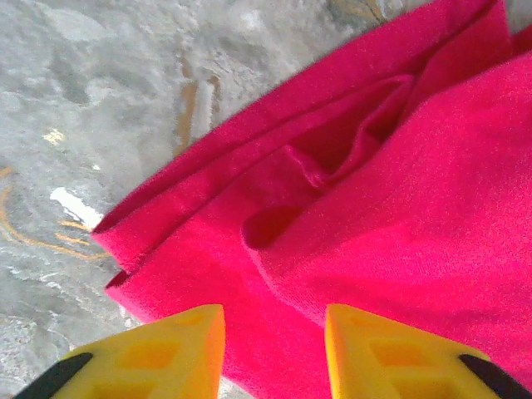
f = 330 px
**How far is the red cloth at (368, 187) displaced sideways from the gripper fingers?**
Roughly 0.031 m right for the red cloth at (368, 187).

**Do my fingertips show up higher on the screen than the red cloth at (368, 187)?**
No.

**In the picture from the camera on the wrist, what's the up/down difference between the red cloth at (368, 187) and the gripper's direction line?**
Shift 0.028 m up to line up.

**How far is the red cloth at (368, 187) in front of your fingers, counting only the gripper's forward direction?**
Still 0.032 m.

